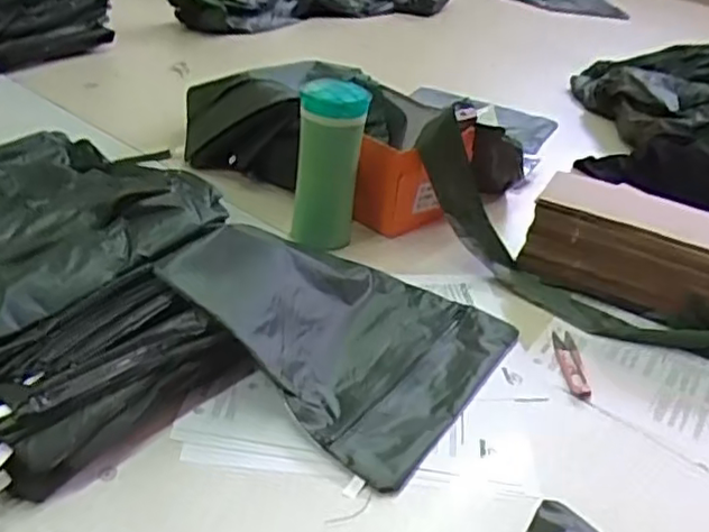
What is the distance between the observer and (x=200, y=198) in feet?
2.511

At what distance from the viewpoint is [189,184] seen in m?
0.780

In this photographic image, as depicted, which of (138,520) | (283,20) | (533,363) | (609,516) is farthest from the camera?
(283,20)

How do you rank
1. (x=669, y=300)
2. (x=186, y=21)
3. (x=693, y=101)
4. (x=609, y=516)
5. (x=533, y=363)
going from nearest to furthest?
(x=609, y=516) → (x=533, y=363) → (x=669, y=300) → (x=693, y=101) → (x=186, y=21)

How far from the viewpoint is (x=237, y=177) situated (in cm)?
94.5

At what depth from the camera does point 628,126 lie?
1.357 metres

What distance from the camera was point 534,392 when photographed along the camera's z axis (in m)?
0.684

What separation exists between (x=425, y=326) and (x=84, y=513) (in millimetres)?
374

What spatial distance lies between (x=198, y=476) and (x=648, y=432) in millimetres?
406

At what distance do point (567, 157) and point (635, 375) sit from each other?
0.738 metres

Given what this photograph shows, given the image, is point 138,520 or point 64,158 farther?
point 64,158

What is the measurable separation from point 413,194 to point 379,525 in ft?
1.494

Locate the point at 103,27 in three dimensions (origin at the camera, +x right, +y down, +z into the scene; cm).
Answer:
(-45.1, -42.9, 129.6)

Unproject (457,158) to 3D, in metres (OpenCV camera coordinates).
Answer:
(0.123, -0.129, 0.864)

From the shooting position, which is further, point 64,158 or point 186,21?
point 186,21

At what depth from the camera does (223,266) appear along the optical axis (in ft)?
2.100

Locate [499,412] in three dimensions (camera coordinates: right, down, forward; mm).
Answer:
(131, 132, 649)

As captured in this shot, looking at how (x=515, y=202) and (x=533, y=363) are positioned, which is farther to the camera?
(x=515, y=202)

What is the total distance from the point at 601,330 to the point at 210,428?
17.62 inches

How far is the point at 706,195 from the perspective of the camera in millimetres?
1087

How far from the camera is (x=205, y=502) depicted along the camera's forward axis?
1.753ft

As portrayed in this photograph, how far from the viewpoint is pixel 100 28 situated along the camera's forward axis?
4.217ft

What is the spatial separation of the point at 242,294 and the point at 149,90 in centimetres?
75.6
